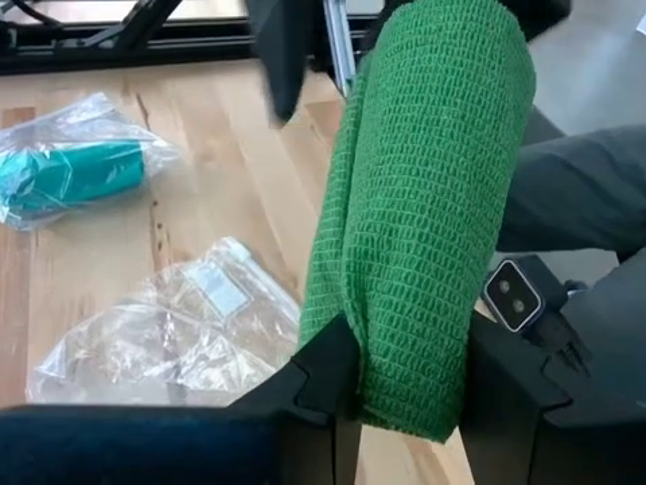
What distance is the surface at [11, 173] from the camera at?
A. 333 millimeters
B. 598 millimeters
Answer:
A
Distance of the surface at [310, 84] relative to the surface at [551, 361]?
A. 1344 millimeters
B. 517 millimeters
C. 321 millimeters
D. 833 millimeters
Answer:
B
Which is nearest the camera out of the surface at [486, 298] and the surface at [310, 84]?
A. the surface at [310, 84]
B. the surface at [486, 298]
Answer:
B
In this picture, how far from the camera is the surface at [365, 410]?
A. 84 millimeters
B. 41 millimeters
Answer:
A
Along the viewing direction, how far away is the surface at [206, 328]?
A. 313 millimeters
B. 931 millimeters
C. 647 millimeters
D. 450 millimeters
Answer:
A
